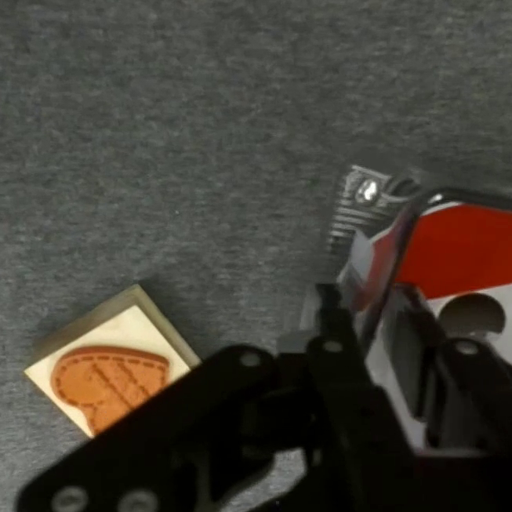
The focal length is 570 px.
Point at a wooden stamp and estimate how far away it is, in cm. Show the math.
Position in the image: (118, 354)
Edges: (51, 400), (167, 320)
Size in pixels = √((167 - 51)² + (400 - 320)²) = 141 px
True size ≈ 5.1 cm
Distance from the camera = focal length × true size / size in pixels = 570 × 5.1 / 141 = 20.6 cm
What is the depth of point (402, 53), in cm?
19.8
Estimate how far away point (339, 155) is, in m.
0.21
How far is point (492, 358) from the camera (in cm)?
12.5
